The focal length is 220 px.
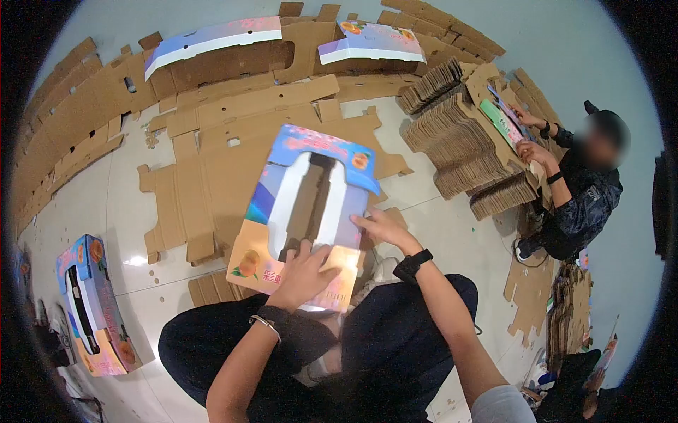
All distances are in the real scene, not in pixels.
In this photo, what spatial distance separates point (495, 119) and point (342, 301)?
0.805 m

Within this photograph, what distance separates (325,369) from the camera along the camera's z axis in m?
0.371

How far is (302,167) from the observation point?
486 millimetres

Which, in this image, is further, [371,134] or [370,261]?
[371,134]

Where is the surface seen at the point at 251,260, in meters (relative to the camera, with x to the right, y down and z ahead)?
(-0.167, 0.102, 0.376)

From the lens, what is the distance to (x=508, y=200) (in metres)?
0.614

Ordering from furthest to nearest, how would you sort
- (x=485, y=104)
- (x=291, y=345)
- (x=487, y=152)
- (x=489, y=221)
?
(x=489, y=221), (x=485, y=104), (x=487, y=152), (x=291, y=345)

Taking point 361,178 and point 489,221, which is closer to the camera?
point 361,178

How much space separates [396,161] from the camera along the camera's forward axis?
0.690 meters

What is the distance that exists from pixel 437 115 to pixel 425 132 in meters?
0.083

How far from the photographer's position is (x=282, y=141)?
0.489 meters

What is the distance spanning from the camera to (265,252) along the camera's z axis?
0.386 m

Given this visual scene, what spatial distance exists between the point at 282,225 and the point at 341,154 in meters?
0.220

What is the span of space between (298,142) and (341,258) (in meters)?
0.289

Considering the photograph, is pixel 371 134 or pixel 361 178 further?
pixel 371 134

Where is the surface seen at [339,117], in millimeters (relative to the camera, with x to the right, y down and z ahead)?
(-1, -303, 690)

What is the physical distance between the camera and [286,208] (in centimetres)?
44.3

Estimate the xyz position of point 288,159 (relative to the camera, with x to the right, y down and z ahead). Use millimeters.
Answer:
(-119, -109, 478)

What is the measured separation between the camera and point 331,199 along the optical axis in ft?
1.548

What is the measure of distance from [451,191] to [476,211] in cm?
16.8

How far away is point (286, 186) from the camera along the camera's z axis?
0.460 meters

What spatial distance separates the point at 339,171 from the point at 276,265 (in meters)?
0.250

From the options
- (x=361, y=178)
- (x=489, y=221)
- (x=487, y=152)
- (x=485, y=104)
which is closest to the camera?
(x=361, y=178)
